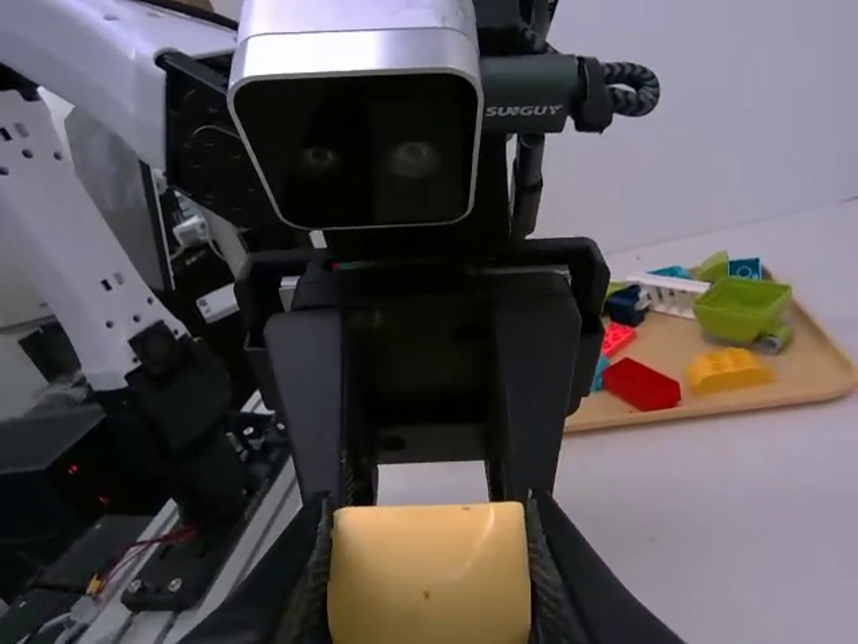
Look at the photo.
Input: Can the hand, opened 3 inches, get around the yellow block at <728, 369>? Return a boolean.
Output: true
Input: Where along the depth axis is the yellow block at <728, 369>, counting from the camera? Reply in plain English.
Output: The yellow block at <728, 369> appears at a camera distance of 0.447 metres.
